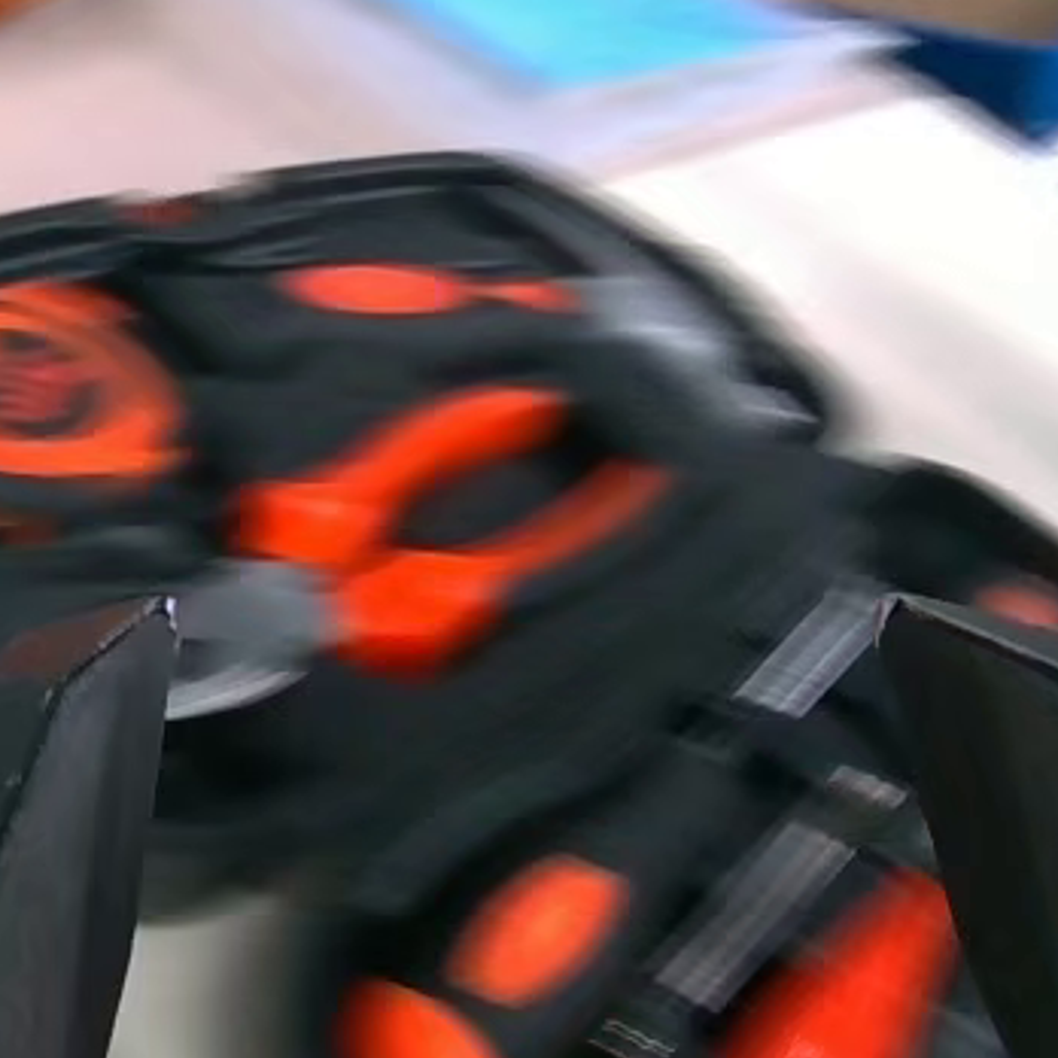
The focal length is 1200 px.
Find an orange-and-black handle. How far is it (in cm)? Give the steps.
Position in the image: (445, 1044)
Edge pixels: (488, 879), (603, 1009)
Size in pixels = √((603 − 488)² + (1009 − 879)²) = 174 px
Real size ≈ 2.6 cm
Depth = focal length × real size / size in pixels = 1200 × 2.6 / 174 = 17.9 cm
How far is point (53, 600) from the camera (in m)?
0.187
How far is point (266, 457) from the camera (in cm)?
22.3
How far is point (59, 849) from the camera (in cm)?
7.2
